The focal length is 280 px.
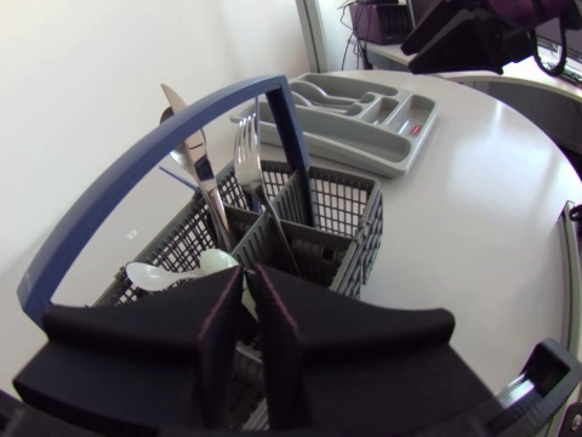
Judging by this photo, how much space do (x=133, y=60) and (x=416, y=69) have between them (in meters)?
0.66

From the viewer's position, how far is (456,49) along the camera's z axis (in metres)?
0.16

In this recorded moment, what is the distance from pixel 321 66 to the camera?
827mm

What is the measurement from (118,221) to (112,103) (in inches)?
12.63

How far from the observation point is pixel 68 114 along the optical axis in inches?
17.12

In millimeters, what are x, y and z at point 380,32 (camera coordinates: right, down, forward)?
(434, -807, 977)

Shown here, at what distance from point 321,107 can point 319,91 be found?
2.50 inches

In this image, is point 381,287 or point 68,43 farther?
point 68,43

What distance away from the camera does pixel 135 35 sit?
497 mm

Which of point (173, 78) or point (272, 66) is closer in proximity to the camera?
point (173, 78)

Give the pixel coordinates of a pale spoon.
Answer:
(217,260)

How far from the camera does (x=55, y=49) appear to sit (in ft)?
1.12

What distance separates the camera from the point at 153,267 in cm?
19.2

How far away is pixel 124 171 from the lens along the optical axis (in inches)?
3.76

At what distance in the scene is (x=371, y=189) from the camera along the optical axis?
21.7 centimetres

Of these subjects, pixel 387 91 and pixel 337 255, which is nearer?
pixel 337 255

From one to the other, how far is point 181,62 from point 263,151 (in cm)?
42.5

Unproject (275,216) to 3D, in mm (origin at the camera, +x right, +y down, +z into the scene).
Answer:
(-12, -1, 212)
